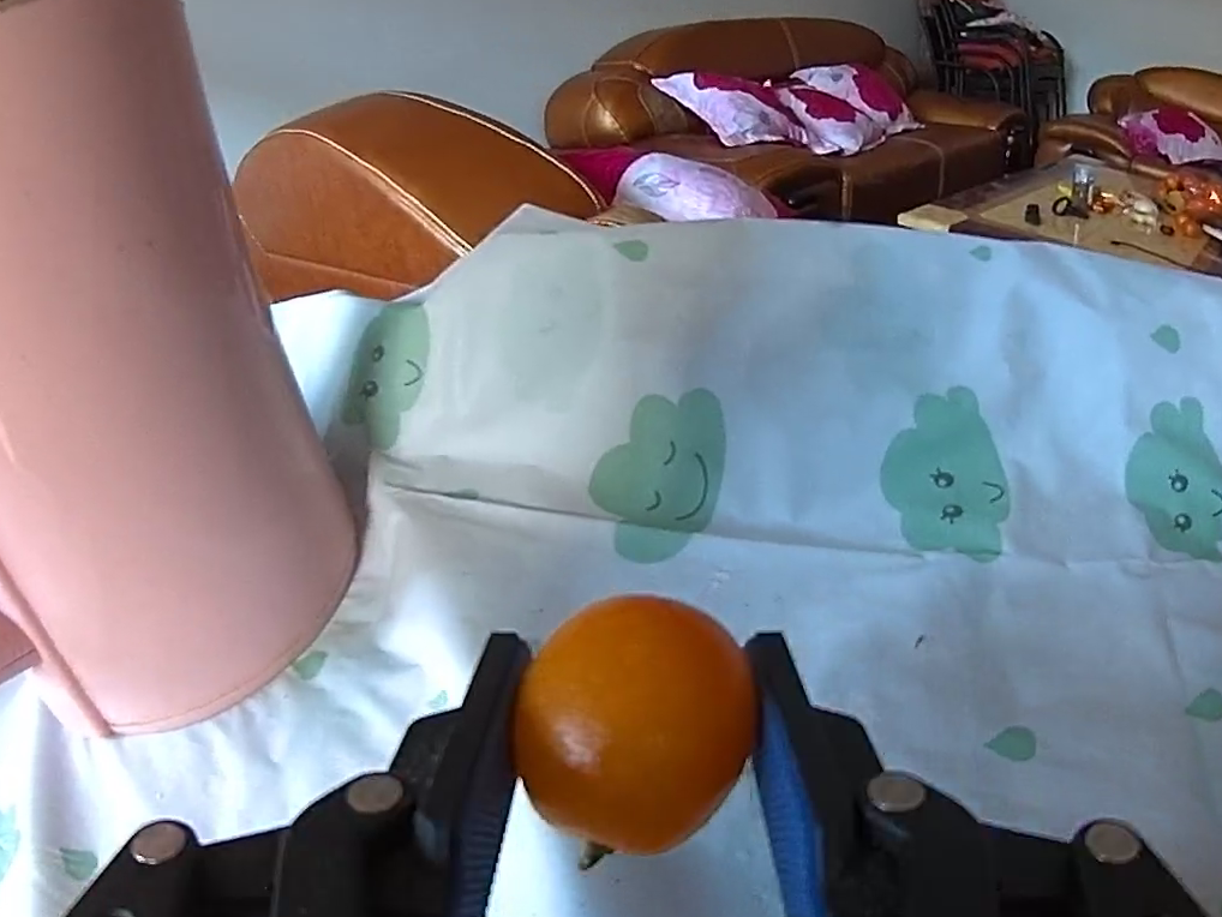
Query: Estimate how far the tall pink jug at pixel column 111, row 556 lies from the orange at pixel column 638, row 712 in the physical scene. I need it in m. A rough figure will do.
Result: About 0.15 m, straight-line.
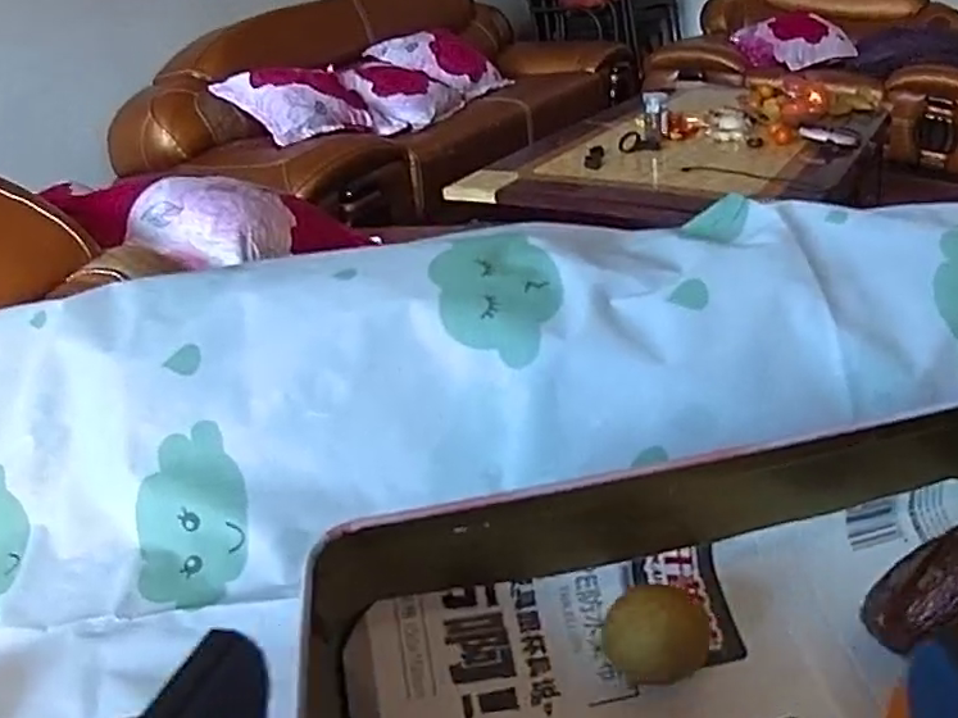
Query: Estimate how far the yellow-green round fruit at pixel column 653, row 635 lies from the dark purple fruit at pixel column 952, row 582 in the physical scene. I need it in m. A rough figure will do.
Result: About 0.07 m, straight-line.
